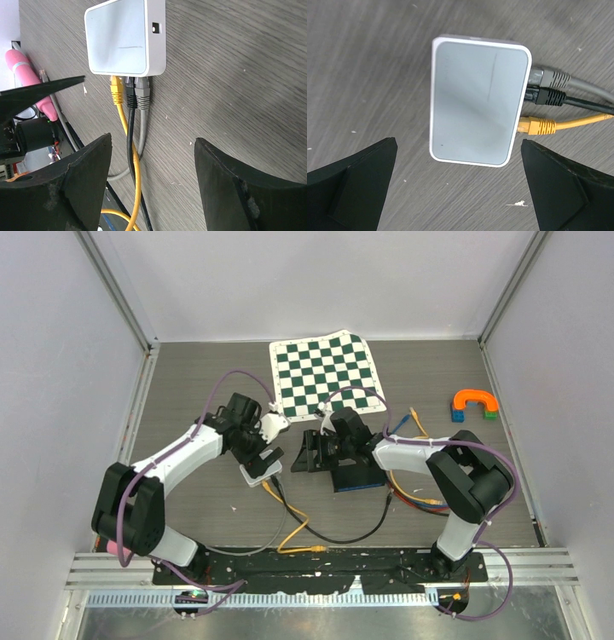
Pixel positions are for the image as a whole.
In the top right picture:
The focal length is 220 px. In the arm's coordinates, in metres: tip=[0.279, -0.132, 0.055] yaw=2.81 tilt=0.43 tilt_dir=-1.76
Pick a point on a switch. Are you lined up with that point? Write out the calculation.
Switch: pixel (478, 102)
Going straight down, the gripper lands at: (460, 123)
Offset right in the picture: about 0.013 m
Offset up in the picture: about 0.019 m
Picture right, in the arm's axes = (cos(yaw), sin(yaw)) = (cos(2.81), sin(2.81)) = (-0.946, 0.326)
Picture up, in the arm's axes = (-sin(yaw), cos(yaw)) = (-0.326, -0.946)
Move = offset right * picture right + offset up * picture up = 0.013 * (-0.946, 0.326) + 0.019 * (-0.326, -0.946) = (-0.018, -0.014) m
Goal = tip + move = (0.279, -0.132) + (-0.018, -0.014) = (0.261, -0.146) m
Distance to move = sqrt((-0.018)^2 + (-0.014)^2) = 0.023 m
Lined up (within 0.02 m)? 0.023 >= 0.02, so no
